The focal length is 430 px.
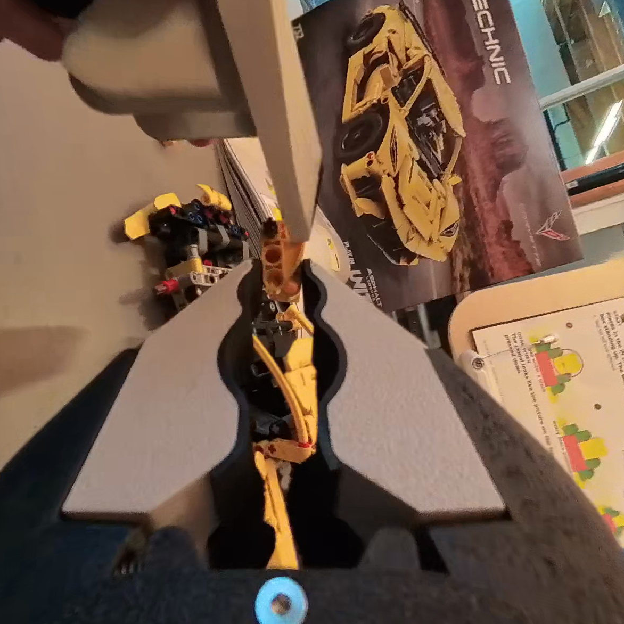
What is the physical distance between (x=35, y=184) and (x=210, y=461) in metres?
0.177

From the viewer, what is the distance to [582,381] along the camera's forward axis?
18.27 inches

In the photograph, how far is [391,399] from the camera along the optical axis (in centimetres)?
8.3

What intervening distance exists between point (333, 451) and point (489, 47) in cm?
54.1

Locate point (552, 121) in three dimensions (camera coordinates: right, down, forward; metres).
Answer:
(2.188, -1.753, 4.082)

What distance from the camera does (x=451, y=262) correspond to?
1.675ft

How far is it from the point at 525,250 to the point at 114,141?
0.429m

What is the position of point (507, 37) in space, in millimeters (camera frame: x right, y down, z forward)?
(205, -294, 470)

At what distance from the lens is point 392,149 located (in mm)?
513

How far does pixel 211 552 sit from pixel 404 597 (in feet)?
0.601

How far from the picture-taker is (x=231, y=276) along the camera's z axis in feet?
0.396

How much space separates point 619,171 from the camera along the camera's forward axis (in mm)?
1397

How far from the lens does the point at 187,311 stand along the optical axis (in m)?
0.106

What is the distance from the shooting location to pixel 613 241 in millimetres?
3715

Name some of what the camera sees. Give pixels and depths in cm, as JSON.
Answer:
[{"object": "car", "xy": [198, 241], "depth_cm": 24.2}]
